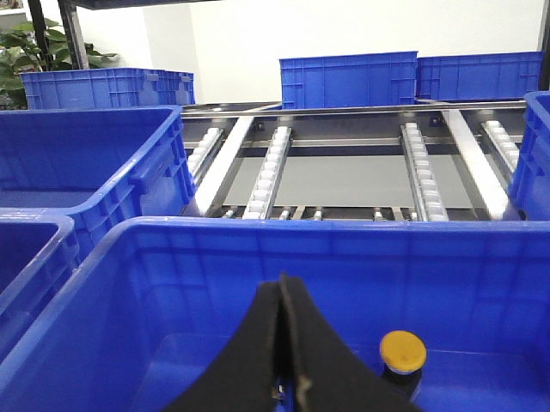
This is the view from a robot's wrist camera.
Operator: Judge whether the spot at pixel (55, 166) lies more than 140 centimeters away from the camera. (Y/N)
Robot: N
Operator: Determine whether the spot at pixel (528, 166) is located at a distance greater than 27 centimeters from the camera. (Y/N)
Robot: Y
Operator: From the camera, how far is the spot at pixel (535, 371) in centimeters?
Robot: about 41.9 centimeters
Operator: What's the camera's distance to the spot at pixel (467, 227) in centimeters?
Robot: about 37.1 centimeters
Operator: In the actual world, the spot at pixel (350, 278) is how far from the spot at pixel (55, 166) in centimeters?
Robot: about 64.8 centimeters
Operator: Estimate depth: the spot at pixel (433, 354). I need it in centimeters.
Robot: about 44.9 centimeters
Operator: Camera distance of the spot at pixel (426, 63) in centimeters?
Robot: about 167.1 centimeters
